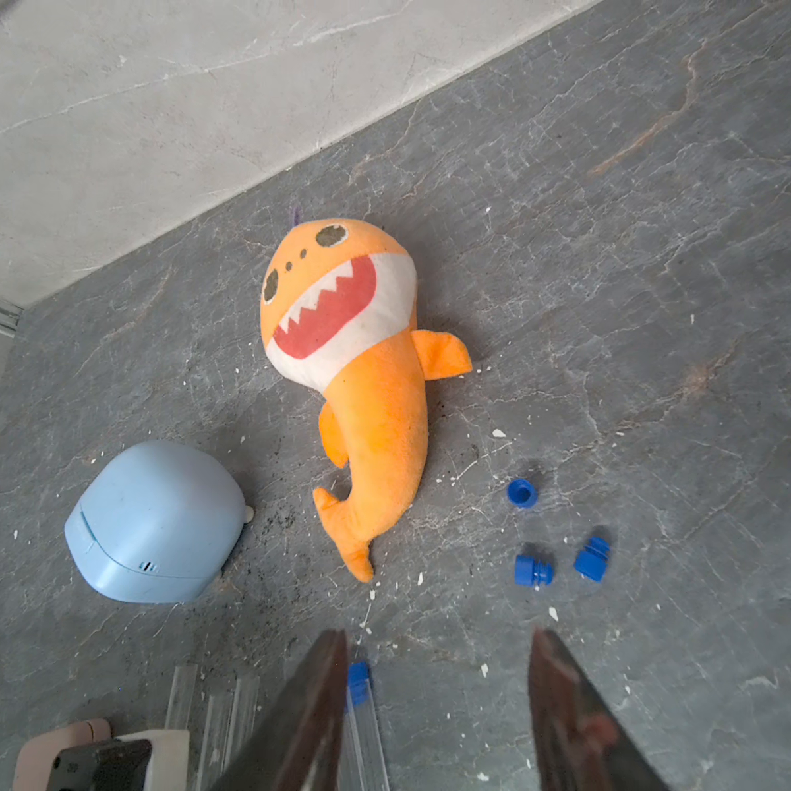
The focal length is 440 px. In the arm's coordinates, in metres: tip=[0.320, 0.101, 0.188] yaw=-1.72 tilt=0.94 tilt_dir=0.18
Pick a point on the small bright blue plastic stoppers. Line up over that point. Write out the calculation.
Small bright blue plastic stoppers: pixel (532, 570)
Spot straight below the gripper: (571, 620)
Offset right in the picture ≈ -0.017 m
Offset up in the picture ≈ 0.024 m
Picture right, in the arm's axes = (cos(yaw), sin(yaw)) = (cos(-1.72), sin(-1.72)) = (-0.149, -0.989)
Picture up, in the arm's axes = (-sin(yaw), cos(yaw)) = (0.989, -0.149)
Move = offset right × picture right + offset up × picture up = -0.017 × (-0.149, -0.989) + 0.024 × (0.989, -0.149) = (0.026, 0.013) m
Target = tip + move = (0.320, 0.101) + (0.026, 0.013) = (0.346, 0.114) m
Length of the move = √(0.026² + 0.013²) = 0.029 m
Lined up before the move (within 0.02 m)? 0.029 ≥ 0.02, so no
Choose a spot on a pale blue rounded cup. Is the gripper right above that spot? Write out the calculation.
Pale blue rounded cup: pixel (153, 520)
Spot straight below the gripper: (571, 620)
Offset right in the picture ≈ -0.244 m
Offset up in the picture ≈ 0.050 m
Picture right, in the arm's axes = (cos(yaw), sin(yaw)) = (cos(-1.72), sin(-1.72)) = (-0.149, -0.989)
Picture up, in the arm's axes = (-sin(yaw), cos(yaw)) = (0.989, -0.149)
Move = offset right × picture right + offset up × picture up = -0.244 × (-0.149, -0.989) + 0.050 × (0.989, -0.149) = (0.086, 0.234) m
Target = tip + move = (0.320, 0.101) + (0.086, 0.234) = (0.406, 0.335) m
Length of the move = √(0.086² + 0.234²) = 0.249 m
Lined up (within 0.02 m)? 0.249 ≥ 0.02, so no
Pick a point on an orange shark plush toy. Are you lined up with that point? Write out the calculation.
Orange shark plush toy: pixel (373, 411)
Spot straight below the gripper: (571, 620)
Offset right in the picture ≈ -0.098 m
Offset up in the picture ≈ 0.107 m
Picture right, in the arm's axes = (cos(yaw), sin(yaw)) = (cos(-1.72), sin(-1.72)) = (-0.149, -0.989)
Picture up, in the arm's axes = (-sin(yaw), cos(yaw)) = (0.989, -0.149)
Move = offset right × picture right + offset up × picture up = -0.098 × (-0.149, -0.989) + 0.107 × (0.989, -0.149) = (0.120, 0.081) m
Target = tip + move = (0.320, 0.101) + (0.120, 0.081) = (0.440, 0.182) m
Length of the move = √(0.120² + 0.081²) = 0.145 m
Lined up (within 0.02 m)? 0.145 ≥ 0.02, so no
